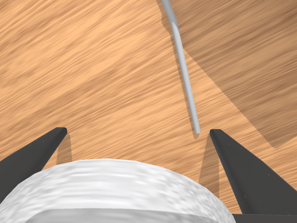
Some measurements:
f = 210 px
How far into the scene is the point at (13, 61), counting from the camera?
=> 10.8 centimetres
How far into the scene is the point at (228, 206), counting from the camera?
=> 14.4 centimetres
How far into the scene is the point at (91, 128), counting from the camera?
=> 12.3 centimetres
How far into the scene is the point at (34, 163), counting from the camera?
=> 8.9 centimetres
